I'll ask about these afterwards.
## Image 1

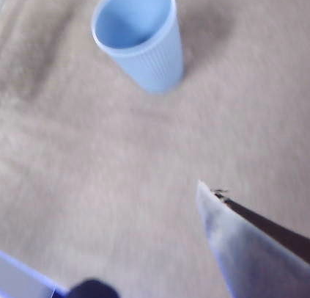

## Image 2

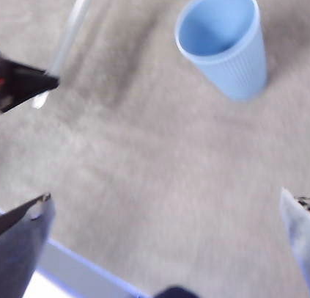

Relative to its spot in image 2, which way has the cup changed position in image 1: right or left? left
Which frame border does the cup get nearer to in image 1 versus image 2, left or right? left
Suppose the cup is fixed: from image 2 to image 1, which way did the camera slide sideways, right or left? right
